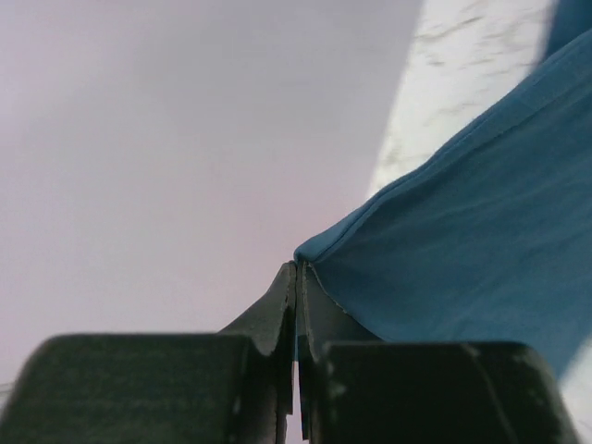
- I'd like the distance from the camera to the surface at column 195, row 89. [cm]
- 39.7 cm
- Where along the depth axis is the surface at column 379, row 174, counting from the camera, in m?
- 0.558 m
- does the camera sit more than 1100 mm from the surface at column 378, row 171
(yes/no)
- No
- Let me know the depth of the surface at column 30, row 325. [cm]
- 43.4 cm
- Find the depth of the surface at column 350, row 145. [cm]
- 51.8 cm
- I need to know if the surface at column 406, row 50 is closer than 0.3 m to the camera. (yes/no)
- No
